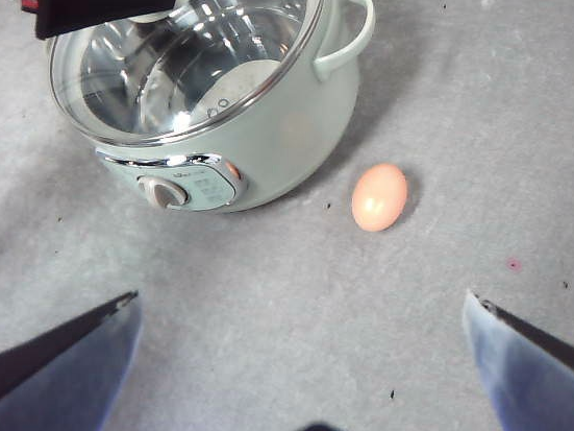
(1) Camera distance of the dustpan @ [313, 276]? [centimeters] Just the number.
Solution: no dustpan visible
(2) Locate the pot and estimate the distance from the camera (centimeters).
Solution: [274, 122], 33.9 centimetres
